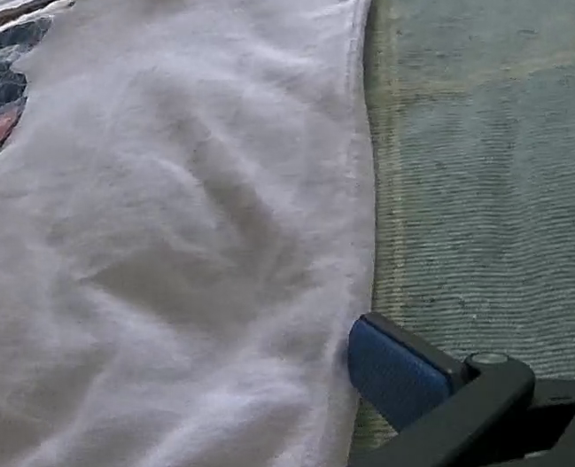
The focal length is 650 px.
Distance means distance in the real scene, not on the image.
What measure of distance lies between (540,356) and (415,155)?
7.4cm

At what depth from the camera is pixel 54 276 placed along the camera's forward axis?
21.5 centimetres

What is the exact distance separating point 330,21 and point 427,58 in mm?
42

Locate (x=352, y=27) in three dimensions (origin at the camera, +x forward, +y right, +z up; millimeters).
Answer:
(229, 25, 72)

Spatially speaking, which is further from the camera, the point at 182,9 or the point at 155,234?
the point at 182,9

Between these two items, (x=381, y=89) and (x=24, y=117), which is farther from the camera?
(x=24, y=117)

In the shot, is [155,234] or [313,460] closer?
[313,460]

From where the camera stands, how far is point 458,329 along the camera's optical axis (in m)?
0.163

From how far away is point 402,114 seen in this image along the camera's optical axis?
20.9 cm

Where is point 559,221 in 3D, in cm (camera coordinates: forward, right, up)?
(16.9, 7.4, 0.2)

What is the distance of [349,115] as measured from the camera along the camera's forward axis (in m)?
0.207

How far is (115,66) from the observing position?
281 millimetres

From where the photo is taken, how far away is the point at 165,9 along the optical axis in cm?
29.9

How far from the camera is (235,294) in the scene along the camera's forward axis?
0.190 m

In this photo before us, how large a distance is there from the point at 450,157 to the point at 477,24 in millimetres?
62

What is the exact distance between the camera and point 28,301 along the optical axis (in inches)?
8.30

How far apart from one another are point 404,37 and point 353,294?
0.106 metres
